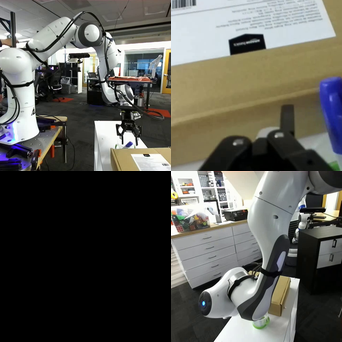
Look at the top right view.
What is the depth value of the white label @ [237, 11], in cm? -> 21.8 centimeters
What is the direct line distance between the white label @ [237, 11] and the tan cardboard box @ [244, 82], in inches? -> 2.7 inches
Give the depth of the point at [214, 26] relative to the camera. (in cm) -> 21.2 centimeters
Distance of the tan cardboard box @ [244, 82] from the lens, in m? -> 0.181 meters
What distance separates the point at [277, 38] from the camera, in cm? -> 19.7 centimeters
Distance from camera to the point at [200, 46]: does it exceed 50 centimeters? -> no
